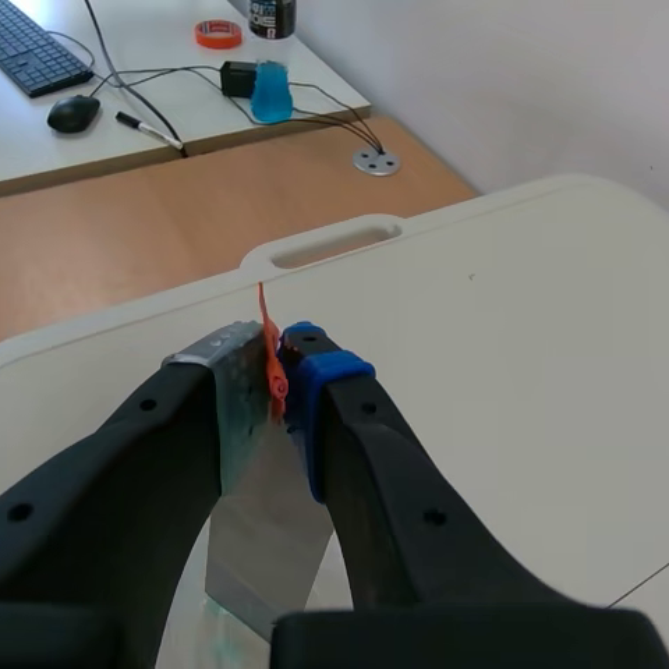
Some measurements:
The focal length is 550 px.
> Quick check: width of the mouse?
Approx. 6.9 cm.
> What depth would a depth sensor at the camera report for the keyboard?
Approx. 96.3 cm.
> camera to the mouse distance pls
Approx. 81.6 cm.
